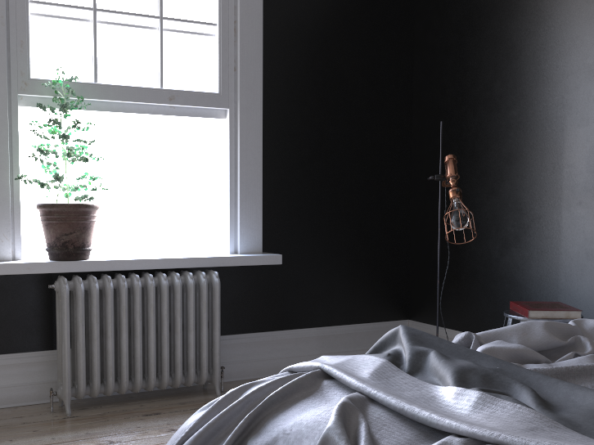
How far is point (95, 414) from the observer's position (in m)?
4.25

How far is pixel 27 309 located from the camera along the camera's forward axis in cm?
445

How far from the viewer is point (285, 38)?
5.28m

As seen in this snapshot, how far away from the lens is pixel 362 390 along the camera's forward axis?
84.7 inches

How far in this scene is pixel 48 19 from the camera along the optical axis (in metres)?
4.41

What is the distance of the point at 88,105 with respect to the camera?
4558 mm

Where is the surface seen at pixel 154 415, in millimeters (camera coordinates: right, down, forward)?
(-852, 1149, 4254)

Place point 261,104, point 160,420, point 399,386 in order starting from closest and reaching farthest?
point 399,386 → point 160,420 → point 261,104

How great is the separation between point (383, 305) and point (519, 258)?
50.3 inches

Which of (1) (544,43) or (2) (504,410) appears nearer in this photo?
(2) (504,410)

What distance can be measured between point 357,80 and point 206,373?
2490 millimetres

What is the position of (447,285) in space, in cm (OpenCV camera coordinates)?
(113, 48, 547)

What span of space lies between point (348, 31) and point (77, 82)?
2108mm

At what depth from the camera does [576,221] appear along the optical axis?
445 centimetres

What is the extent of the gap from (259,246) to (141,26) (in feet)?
5.38

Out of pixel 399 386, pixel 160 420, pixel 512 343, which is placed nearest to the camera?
pixel 399 386

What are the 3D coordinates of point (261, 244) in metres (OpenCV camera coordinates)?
(-0.25, 0.16, 5.07)

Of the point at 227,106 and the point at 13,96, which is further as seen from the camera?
the point at 227,106

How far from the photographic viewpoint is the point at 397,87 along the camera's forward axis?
5762mm

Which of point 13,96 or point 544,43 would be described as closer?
point 13,96

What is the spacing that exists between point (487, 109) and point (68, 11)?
112 inches

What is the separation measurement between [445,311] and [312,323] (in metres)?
1.01

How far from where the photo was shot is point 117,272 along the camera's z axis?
4.72 metres
